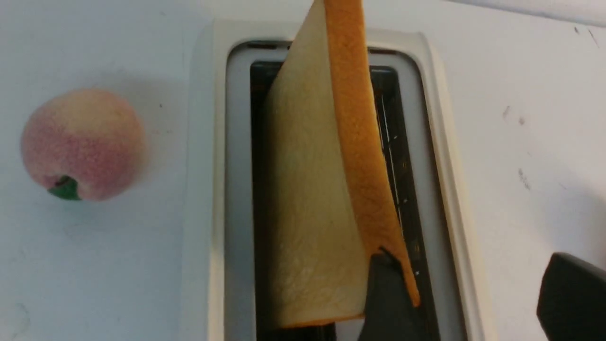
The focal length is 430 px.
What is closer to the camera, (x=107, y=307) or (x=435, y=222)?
(x=435, y=222)

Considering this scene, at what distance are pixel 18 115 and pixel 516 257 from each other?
0.422 meters

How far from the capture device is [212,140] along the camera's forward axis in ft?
0.578

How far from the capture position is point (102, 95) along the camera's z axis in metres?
0.275

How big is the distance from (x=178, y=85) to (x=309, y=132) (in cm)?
24.3

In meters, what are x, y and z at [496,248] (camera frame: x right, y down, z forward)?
(0.165, 0.062, 0.370)

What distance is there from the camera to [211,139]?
0.177 m

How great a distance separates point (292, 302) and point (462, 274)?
69 mm

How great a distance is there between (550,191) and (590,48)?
19.9cm

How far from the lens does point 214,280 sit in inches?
6.13

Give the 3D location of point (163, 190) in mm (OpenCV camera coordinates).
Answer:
(-111, 11, 333)

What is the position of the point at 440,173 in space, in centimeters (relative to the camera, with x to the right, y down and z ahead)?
(5.9, -0.1, 18.7)

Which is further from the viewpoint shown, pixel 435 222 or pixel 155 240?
pixel 155 240

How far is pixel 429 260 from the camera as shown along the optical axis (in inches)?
6.84

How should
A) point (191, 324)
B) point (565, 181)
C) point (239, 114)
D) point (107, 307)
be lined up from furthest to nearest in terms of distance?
point (565, 181) > point (107, 307) > point (239, 114) > point (191, 324)

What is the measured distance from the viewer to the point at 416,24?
44.2 centimetres

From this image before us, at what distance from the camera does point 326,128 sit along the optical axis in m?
0.146

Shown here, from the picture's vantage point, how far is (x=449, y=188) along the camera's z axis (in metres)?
0.184

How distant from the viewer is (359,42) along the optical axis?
0.147m

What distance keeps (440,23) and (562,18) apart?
0.164 meters

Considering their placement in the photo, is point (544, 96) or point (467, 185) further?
point (544, 96)

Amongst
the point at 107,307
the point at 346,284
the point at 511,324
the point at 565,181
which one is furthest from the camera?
the point at 565,181
